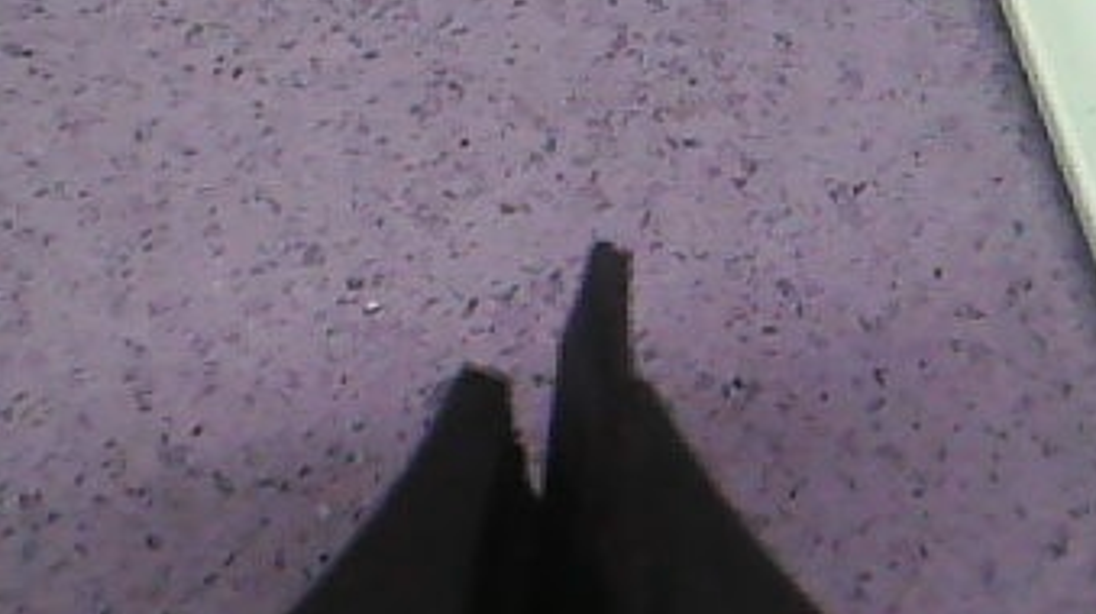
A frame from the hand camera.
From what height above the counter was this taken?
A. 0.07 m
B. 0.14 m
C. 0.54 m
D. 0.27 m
D. 0.27 m
